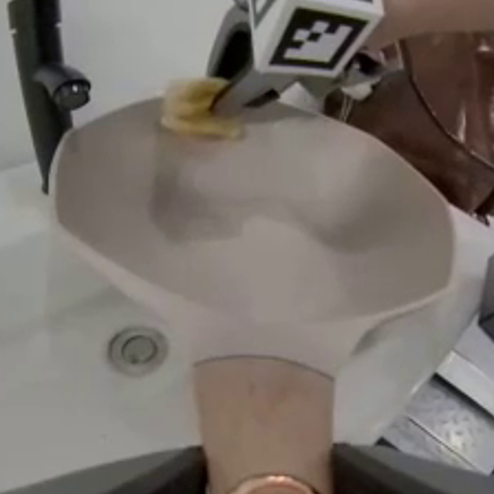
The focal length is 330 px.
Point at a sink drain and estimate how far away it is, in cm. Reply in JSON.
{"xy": [133, 351], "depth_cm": 32.1}
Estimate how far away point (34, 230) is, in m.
0.266
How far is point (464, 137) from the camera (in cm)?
41.0
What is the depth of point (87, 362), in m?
0.303
